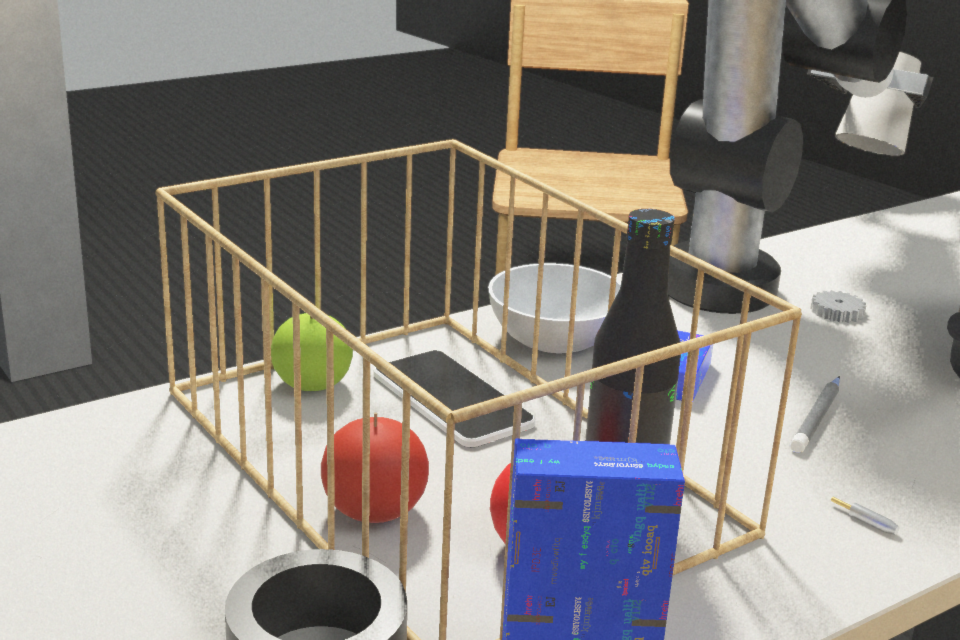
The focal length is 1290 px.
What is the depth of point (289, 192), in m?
4.21
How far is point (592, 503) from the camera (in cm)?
69.5
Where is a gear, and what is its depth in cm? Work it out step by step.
Position in the image: (838, 306)
Edge pixels: (811, 302), (865, 310)
Apparent size = √((865 - 811)² + (310 - 302)²) = 55 px
Real size ≈ 5.2 cm
Distance = focal length · real size / apparent size = 1290 · 5.2 / 55 = 122.0 cm
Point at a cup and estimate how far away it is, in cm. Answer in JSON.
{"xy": [880, 117], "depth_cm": 154.7}
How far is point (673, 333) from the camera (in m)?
0.87
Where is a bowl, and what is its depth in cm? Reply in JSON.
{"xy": [553, 305], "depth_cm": 123.4}
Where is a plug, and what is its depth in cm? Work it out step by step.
Position in the image: (869, 516)
Edge pixels: (831, 497), (897, 530)
Apparent size = √((897 - 831)² + (530 - 497)²) = 74 px
Real size ≈ 5.4 cm
Distance = focal length · real size / apparent size = 1290 · 5.4 / 74 = 94.1 cm
